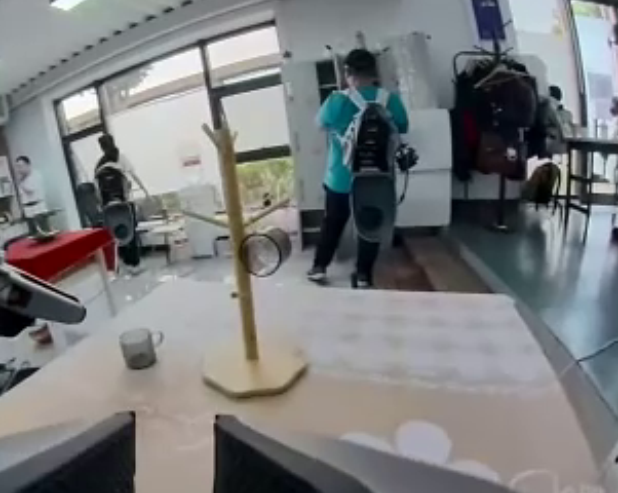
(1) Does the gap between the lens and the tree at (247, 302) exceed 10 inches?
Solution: Yes
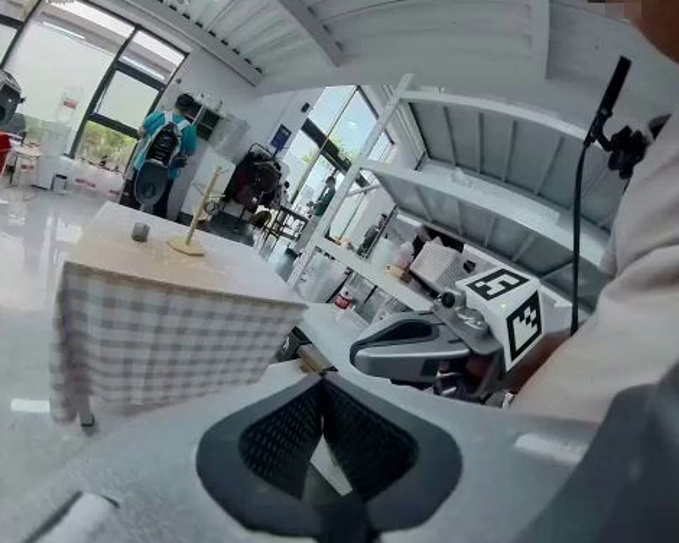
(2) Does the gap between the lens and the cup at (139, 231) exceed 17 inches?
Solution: Yes
